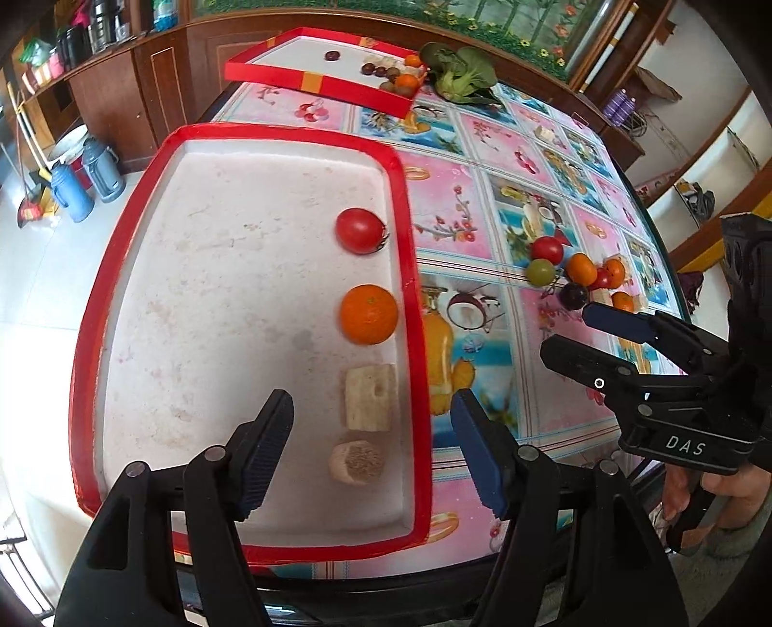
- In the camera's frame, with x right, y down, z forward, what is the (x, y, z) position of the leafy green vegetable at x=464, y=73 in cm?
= (14.0, -36.2, 31.6)
